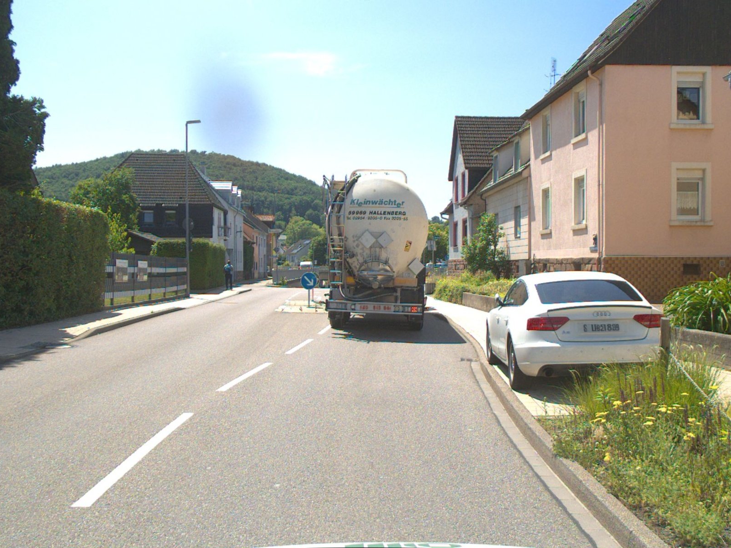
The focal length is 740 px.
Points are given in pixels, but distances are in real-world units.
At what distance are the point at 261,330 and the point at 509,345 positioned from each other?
32.7 ft

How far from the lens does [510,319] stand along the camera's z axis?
30.8 feet

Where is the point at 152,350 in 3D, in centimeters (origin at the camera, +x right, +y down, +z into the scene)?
(-393, 134, 1363)

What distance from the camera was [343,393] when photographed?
9.21m

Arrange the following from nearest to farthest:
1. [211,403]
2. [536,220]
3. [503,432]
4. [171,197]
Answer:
[503,432], [211,403], [536,220], [171,197]

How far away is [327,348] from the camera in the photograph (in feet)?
48.6

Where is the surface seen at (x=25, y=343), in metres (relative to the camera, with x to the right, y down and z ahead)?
(-6.40, 1.25, 13.91)

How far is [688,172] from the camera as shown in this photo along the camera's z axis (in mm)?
23023

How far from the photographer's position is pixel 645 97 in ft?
74.7

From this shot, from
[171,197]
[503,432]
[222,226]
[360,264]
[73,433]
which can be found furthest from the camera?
[222,226]

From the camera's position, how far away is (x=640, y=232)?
2281 cm

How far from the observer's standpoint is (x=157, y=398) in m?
8.59

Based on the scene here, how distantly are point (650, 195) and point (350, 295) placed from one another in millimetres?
11053

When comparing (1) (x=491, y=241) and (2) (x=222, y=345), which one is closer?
(2) (x=222, y=345)

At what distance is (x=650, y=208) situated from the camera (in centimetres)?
2283

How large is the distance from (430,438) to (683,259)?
60.9 feet

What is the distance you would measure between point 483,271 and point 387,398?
26.2m

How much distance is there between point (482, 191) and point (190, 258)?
17.4m

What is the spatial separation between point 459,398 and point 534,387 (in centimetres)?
90

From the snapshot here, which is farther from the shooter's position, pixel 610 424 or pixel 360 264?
pixel 360 264

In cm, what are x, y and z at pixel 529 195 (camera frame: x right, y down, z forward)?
(696, -317, 3126)

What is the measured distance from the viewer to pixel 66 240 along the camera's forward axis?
18.3 meters
